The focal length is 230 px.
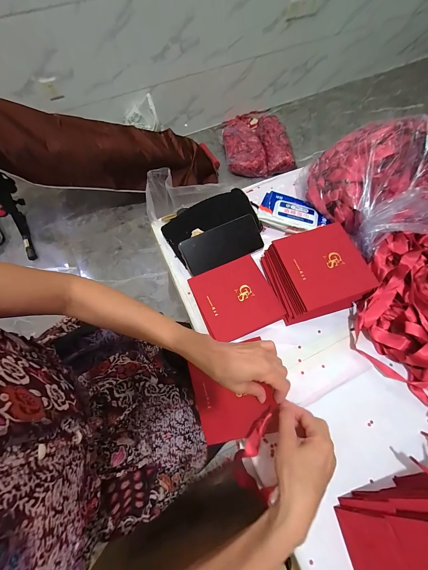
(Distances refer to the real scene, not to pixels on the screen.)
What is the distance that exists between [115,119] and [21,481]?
1801 millimetres

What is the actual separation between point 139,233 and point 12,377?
132.4cm

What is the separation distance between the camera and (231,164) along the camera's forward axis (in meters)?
1.515

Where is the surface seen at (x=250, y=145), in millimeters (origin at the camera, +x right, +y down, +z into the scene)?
(243, -941, 1542)

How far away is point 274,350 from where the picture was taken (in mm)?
346

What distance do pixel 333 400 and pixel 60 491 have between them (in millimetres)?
380

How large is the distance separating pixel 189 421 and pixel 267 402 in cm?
20.1

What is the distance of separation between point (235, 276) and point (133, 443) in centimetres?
33.4

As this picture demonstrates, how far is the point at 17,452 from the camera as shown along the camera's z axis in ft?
0.641

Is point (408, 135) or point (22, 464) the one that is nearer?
point (22, 464)

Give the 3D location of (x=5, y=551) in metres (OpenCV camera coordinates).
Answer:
(-0.149, 0.191, 0.163)

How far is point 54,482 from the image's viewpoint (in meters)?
0.214

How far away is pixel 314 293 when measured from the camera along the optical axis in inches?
16.16

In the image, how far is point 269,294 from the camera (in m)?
0.436

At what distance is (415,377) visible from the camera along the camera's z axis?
1.237 feet

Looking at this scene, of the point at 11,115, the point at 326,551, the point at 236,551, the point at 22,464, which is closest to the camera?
the point at 22,464

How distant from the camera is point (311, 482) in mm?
252

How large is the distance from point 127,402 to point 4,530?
9.14 inches

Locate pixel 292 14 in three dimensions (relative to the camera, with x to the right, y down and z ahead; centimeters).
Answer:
(46.1, -158.4, 133.7)

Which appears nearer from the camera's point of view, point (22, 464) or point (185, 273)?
point (22, 464)

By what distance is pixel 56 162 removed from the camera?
106.4cm

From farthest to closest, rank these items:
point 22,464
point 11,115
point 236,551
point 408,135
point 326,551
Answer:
point 11,115 > point 408,135 > point 326,551 > point 236,551 > point 22,464

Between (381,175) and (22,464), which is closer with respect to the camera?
(22,464)
